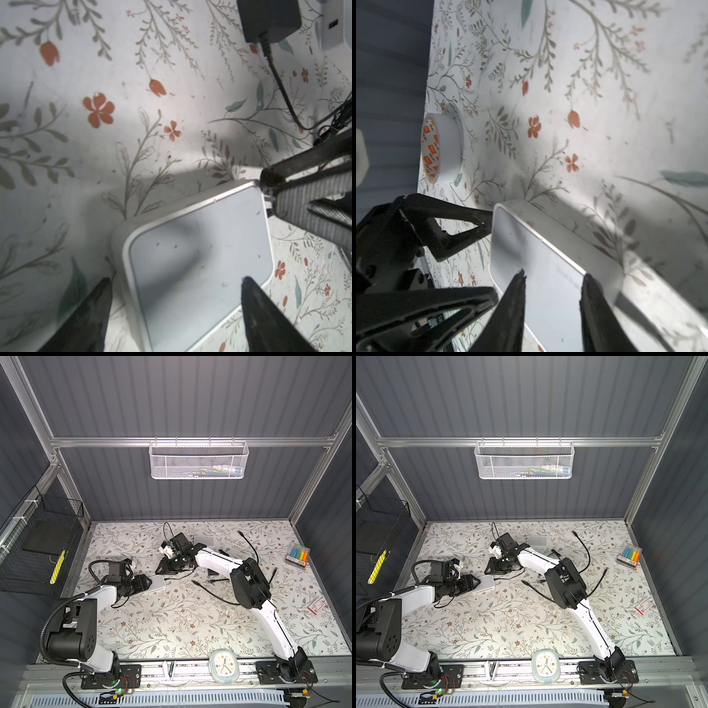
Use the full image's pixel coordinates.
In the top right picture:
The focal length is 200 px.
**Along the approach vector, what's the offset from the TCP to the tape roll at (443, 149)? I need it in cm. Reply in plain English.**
Measured along the approach axis, the fingertips are short of the tape roll at (443, 149) by 16.7cm.

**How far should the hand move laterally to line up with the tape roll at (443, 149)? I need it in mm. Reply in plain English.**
The lateral offset of the tape roll at (443, 149) from the gripper fingertips is 131mm left.

